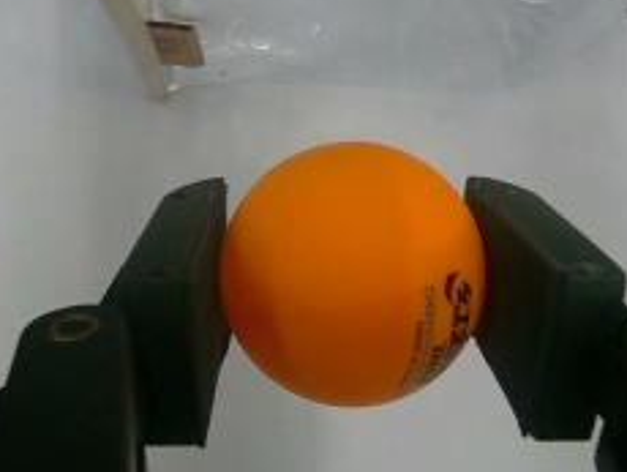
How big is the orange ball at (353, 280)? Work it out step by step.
Physical span: about 4.2 cm
Edges: (353, 143), (353, 405)
Span in the image = 405 - 143 = 262 px
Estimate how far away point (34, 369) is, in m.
0.07
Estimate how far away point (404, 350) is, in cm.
8.6
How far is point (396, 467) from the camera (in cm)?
24.8
